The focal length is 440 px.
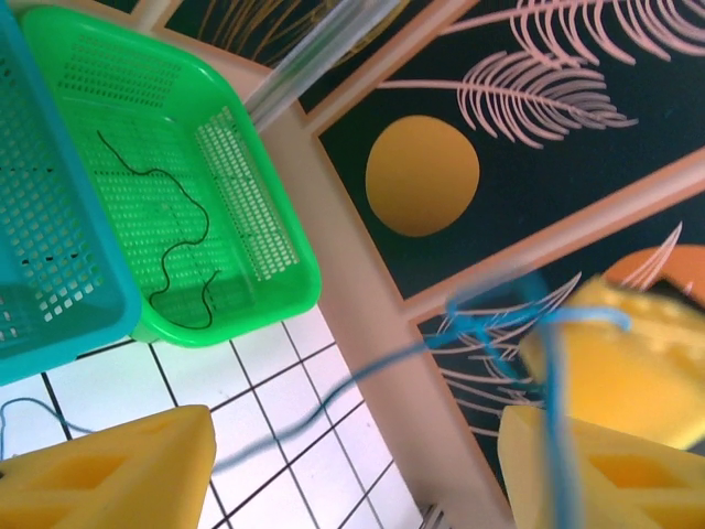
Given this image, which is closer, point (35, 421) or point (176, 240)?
point (35, 421)

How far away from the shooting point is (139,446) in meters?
0.073

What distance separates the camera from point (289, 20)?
2.027ft

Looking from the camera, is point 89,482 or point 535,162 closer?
point 89,482

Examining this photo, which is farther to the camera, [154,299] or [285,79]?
[285,79]

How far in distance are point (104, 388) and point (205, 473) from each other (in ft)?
1.216

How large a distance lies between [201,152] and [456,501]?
667 millimetres

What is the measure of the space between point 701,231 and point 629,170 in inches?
4.07

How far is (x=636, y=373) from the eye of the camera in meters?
0.098

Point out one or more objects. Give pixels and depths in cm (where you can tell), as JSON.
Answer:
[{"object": "green basket", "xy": [275, 236], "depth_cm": 58.8}, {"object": "black cable", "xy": [207, 222]}]

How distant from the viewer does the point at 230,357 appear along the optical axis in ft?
1.718

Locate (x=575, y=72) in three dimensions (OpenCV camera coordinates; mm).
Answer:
(278, -240, 533)

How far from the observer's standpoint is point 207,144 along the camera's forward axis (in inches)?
24.56

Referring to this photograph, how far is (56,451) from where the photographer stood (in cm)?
7.1

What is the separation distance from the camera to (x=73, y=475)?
0.071 meters

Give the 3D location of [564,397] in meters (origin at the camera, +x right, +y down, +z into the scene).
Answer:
(0.051, 0.031, 0.103)

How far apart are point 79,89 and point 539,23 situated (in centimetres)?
56.4

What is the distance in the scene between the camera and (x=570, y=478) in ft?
0.216
